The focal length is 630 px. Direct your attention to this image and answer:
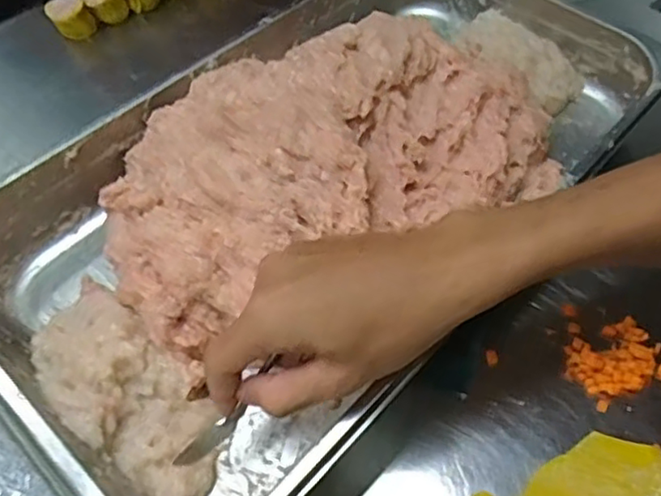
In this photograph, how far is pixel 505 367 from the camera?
0.43m

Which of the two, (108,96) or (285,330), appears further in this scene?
(108,96)

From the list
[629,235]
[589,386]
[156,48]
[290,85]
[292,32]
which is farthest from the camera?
[156,48]

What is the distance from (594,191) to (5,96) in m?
0.59

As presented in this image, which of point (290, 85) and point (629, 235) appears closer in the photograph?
point (629, 235)

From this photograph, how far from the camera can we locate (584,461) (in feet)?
1.28

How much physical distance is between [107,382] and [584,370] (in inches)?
12.12

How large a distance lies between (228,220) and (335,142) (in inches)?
3.51

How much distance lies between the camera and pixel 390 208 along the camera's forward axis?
454 mm

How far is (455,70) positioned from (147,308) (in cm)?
29.8

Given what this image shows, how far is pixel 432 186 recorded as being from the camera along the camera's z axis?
1.578ft

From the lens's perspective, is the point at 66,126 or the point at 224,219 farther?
the point at 66,126

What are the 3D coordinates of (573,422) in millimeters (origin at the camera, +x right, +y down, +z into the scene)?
(162, 115, 404)

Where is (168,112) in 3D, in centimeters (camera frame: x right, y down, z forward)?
(-11.8, -10.4, 50.5)

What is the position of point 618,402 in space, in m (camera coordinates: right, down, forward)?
(0.195, 0.104, 0.406)

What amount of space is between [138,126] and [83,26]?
236 mm

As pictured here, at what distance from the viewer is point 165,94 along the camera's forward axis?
21.48 inches

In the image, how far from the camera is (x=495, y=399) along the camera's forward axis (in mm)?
422

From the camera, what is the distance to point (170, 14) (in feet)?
2.47

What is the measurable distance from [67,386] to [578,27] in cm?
50.0

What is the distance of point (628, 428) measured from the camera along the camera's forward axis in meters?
0.40

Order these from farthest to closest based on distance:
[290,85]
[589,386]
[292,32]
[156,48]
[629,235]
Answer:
[156,48] → [292,32] → [290,85] → [589,386] → [629,235]

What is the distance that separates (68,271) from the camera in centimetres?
53.2
